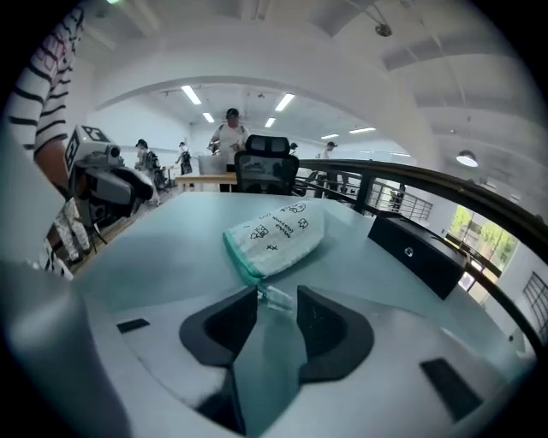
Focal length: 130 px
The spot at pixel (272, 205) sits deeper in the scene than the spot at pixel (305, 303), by 40.5 centimetres.
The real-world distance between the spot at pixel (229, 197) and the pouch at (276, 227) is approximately 39.3 centimetres.
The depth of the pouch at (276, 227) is 21.6 centimetres.
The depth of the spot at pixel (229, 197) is 53.3 centimetres.
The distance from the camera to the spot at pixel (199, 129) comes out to 421.1 centimetres.
